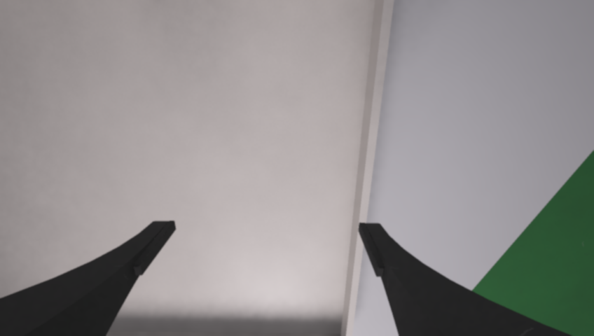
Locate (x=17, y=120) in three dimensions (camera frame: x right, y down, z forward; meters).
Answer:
(-0.147, -0.025, 0.138)

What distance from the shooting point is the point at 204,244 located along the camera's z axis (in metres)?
0.165

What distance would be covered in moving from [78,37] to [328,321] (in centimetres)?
22.3

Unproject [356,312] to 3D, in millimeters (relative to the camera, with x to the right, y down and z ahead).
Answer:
(43, 104, 189)

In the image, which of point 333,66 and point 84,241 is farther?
point 84,241

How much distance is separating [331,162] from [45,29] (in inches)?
6.01

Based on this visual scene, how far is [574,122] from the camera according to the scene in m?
0.141

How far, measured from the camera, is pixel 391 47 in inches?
5.04

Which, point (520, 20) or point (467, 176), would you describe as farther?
point (467, 176)

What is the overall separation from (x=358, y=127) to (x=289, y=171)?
0.147 feet

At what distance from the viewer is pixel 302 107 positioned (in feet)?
0.444

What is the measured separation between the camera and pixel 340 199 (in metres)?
0.154

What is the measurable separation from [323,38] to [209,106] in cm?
6.6

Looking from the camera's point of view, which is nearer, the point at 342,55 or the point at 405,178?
the point at 342,55

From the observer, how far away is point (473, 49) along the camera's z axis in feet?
0.420

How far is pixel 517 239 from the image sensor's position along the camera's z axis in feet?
0.549

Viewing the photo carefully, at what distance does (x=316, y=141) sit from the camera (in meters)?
0.142
